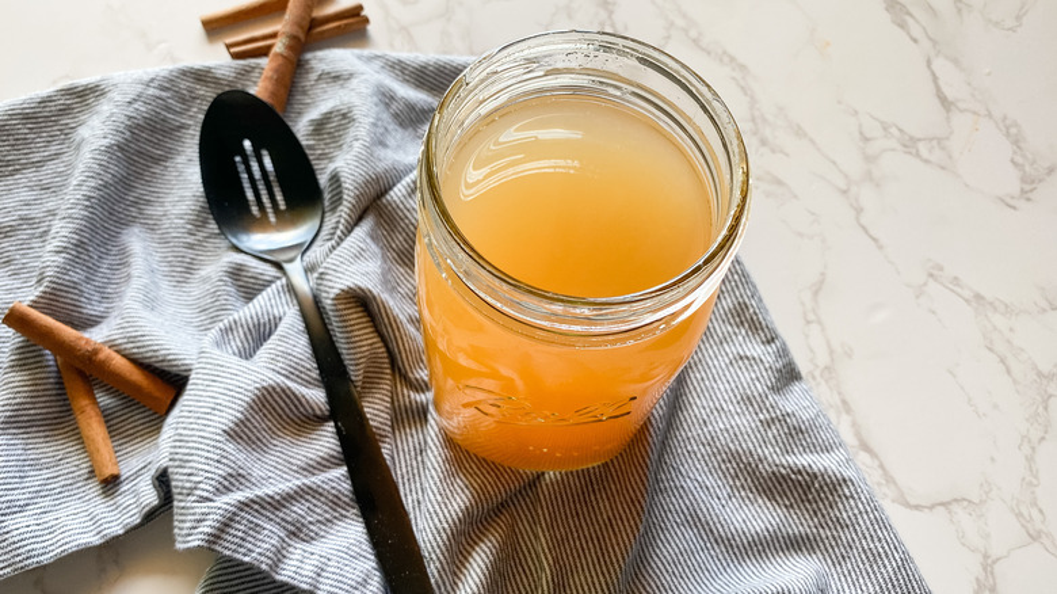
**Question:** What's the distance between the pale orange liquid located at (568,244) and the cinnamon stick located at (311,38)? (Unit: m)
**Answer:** Best guess: 0.191 meters.

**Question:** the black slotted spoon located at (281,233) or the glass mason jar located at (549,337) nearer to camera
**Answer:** The closer one is the glass mason jar.

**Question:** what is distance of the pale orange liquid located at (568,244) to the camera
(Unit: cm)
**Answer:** The depth is 45.6 centimeters.

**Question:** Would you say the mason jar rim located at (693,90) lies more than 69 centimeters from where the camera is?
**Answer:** nope

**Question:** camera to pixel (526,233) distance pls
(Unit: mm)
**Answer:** The depth is 457 millimeters.

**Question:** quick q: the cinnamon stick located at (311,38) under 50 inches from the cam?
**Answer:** yep

